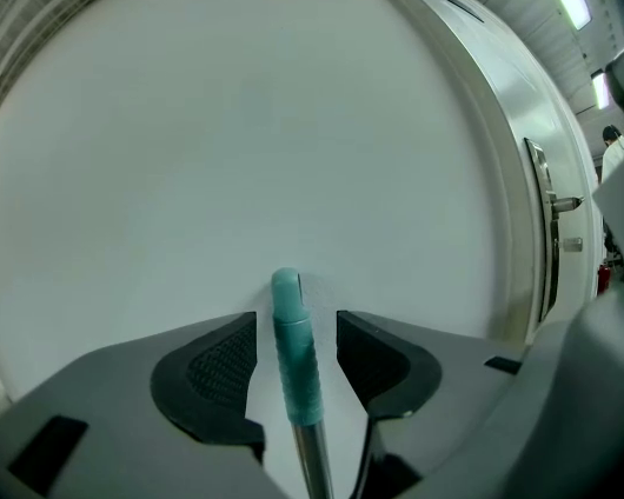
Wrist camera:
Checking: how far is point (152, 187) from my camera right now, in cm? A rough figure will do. about 11 cm
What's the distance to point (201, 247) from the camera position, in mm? about 116 mm
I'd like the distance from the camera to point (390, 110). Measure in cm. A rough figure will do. about 13 cm
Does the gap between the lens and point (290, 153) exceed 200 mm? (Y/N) N
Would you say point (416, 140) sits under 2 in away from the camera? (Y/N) N
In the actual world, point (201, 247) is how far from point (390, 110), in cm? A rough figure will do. about 20 cm
